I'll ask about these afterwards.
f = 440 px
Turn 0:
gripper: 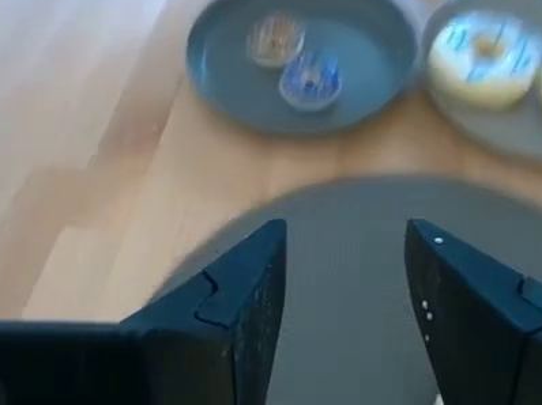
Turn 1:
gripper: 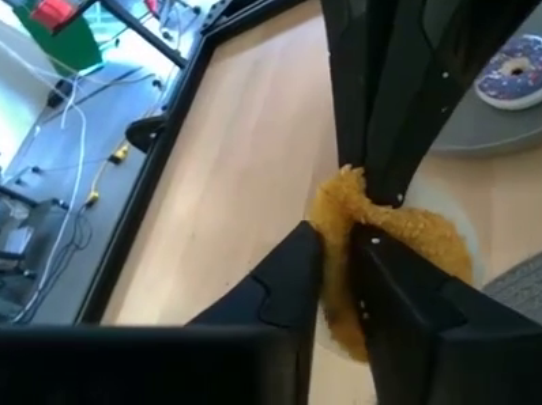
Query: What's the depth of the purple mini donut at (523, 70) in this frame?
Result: 26 centimetres.
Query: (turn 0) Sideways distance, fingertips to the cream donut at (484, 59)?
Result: Right by 14 centimetres.
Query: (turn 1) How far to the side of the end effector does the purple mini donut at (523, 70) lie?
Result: Right by 12 centimetres.
